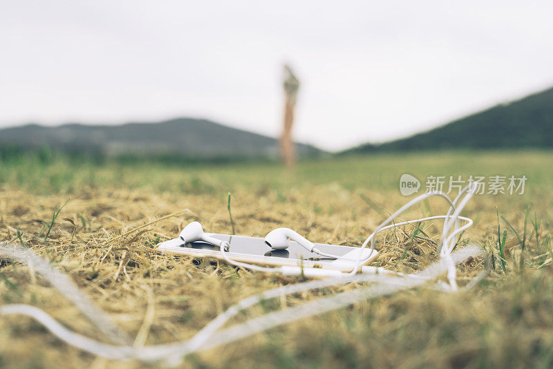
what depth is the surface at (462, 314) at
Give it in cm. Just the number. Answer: 17.9
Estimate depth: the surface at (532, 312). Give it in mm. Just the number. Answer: 188
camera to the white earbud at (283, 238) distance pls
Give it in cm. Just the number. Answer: 26.5
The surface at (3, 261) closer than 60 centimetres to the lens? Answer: yes
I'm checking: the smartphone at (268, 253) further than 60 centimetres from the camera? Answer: no
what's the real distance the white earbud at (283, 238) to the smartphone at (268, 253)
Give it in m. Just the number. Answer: 0.014
